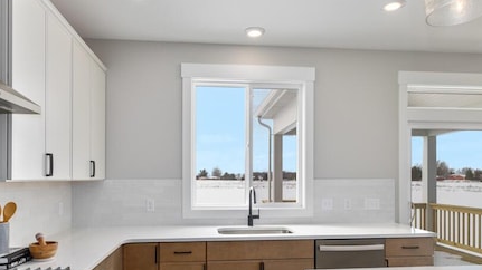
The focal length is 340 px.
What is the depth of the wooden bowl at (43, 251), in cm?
197.4
